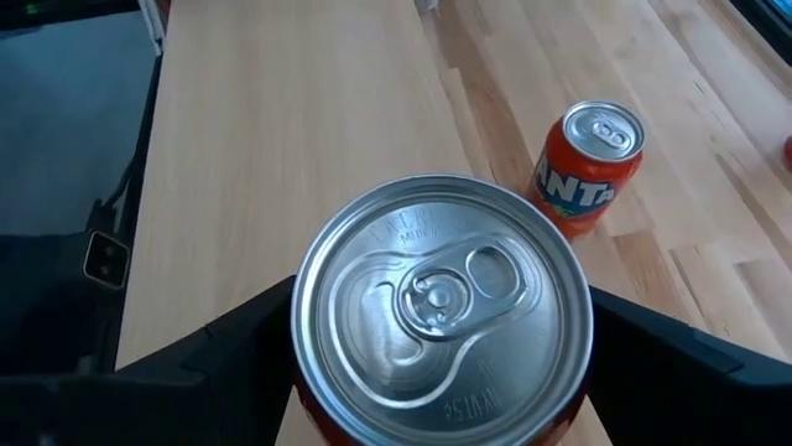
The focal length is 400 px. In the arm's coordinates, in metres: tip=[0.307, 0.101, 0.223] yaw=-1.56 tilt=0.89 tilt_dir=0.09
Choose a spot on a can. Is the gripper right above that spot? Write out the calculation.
Can: pixel (443, 310)
Spot straight below the gripper: (442, 291)
Gap right in the picture: about 0.001 m
Gap up in the picture: about -0.014 m
Picture right, in the arm's axes = (cos(yaw), sin(yaw)) = (cos(-1.56), sin(-1.56)) = (0.011, -1.000)
Picture up, in the arm's axes = (-sin(yaw), cos(yaw)) = (1.000, 0.011)
Move = gap right * picture right + gap up * picture up = 0.001 * (0.011, -1.000) + (-0.014) * (1.000, 0.011) = (-0.014, -0.001) m
Goal = tip + move = (0.307, 0.101) + (-0.014, -0.001) = (0.293, 0.100) m
Length of the move = sqrt((-0.014)^2 + (-0.001)^2) = 0.014 m
Lined up (within 0.02 m)? 0.014 < 0.02, so yes
